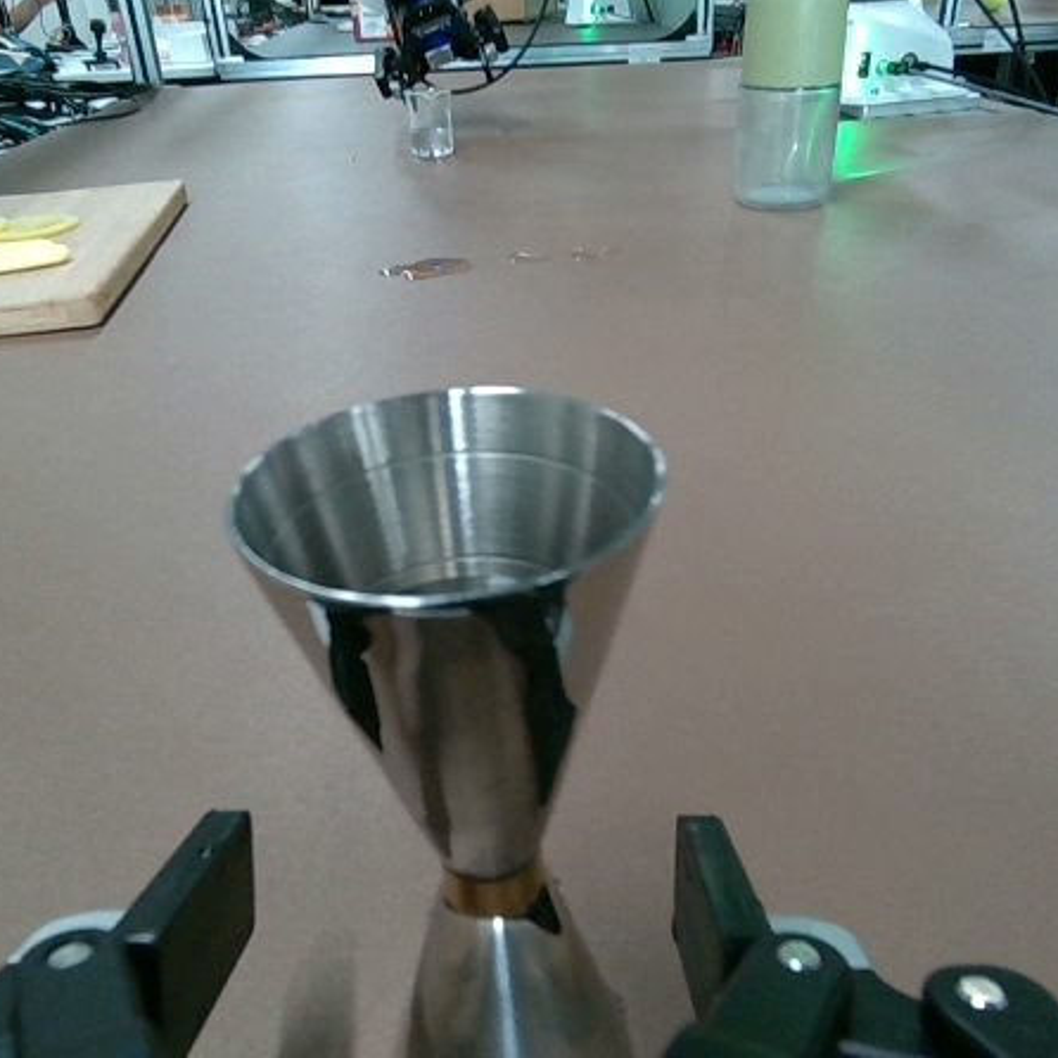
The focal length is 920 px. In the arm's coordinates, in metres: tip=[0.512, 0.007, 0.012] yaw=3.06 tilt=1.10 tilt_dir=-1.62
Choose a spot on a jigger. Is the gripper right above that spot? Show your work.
Jigger: at (444, 542)
Where the gripper would land: (464, 846)
Error right in the image ≈ 0.006 m (as if seen from straight overhead; perspective puts the point's pixel left of the landing spot)
Error up in the image ≈ -0.010 m (as if seen from straight overhead; perspective puts the point's pixel above the landing spot)
Image right, in the arm's axes = (cos(yaw), sin(yaw)) = (cos(3.06), sin(3.06)) = (-0.997, 0.082)
Image up, in the arm's axes = (-sin(yaw), cos(yaw)) = (-0.082, -0.997)
Move = error right × image right + error up × image up = 0.006 × (-0.997, 0.082) + (-0.010) × (-0.082, -0.997) = (-0.005, 0.010) m
New position = tip + move = (0.512, 0.007) + (-0.005, 0.010) = (0.507, 0.017) m
Distance to move = √((-0.005)² + 0.010²) = 0.011 m
Lined up (within 0.02 m)? 0.011 < 0.02, so yes
